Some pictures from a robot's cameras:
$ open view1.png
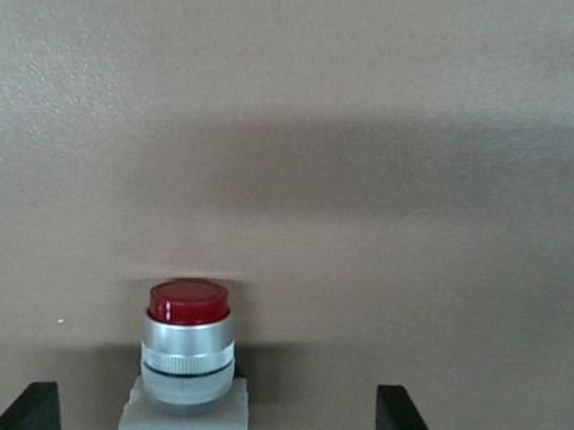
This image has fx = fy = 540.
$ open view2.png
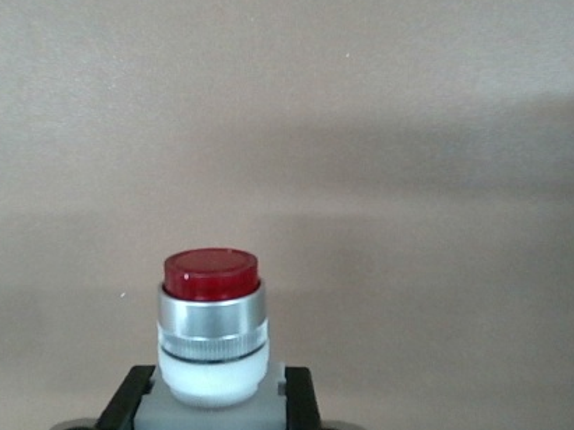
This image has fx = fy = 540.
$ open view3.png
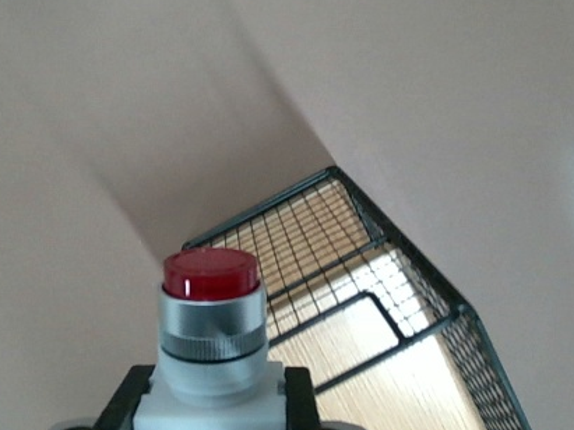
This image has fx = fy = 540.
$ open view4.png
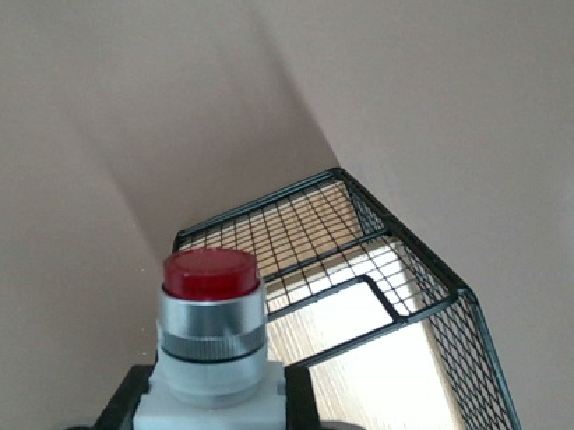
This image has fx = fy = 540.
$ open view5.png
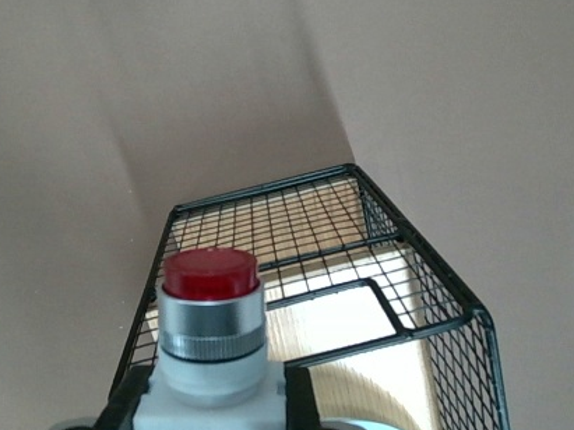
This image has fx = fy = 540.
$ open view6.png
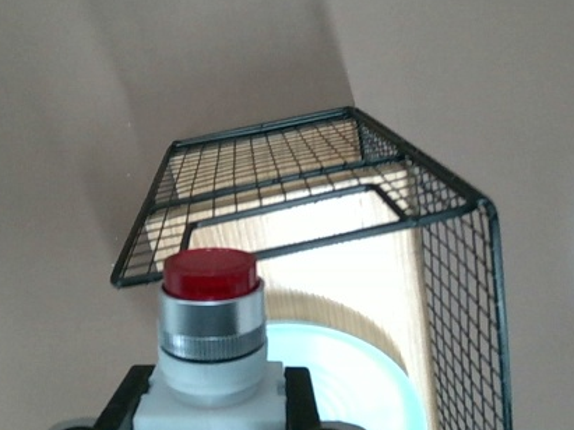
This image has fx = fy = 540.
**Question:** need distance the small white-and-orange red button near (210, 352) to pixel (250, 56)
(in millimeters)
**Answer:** 341

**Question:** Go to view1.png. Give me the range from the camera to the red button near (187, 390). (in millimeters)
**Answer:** 154

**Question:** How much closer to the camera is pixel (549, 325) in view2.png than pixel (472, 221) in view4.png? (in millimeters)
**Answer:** 234

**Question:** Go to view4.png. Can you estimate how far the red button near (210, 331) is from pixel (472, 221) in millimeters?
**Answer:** 423

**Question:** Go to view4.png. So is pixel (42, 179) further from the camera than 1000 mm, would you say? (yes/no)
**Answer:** No

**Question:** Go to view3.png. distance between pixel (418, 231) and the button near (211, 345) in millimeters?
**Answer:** 410

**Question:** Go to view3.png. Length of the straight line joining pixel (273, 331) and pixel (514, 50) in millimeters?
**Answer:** 322

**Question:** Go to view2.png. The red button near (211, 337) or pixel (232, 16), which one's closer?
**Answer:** red button near (211, 337)

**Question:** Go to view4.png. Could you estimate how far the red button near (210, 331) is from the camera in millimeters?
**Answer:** 124

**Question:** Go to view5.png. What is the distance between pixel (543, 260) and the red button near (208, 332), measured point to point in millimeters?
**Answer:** 439

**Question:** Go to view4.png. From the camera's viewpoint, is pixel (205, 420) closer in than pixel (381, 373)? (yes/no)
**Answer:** Yes

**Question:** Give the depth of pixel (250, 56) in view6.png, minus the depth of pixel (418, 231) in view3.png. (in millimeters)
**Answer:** -83

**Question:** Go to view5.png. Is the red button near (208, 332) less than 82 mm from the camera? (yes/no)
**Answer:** No

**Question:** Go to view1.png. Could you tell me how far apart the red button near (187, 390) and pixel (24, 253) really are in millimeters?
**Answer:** 68

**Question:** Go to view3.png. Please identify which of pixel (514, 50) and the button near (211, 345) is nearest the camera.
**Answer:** button near (211, 345)

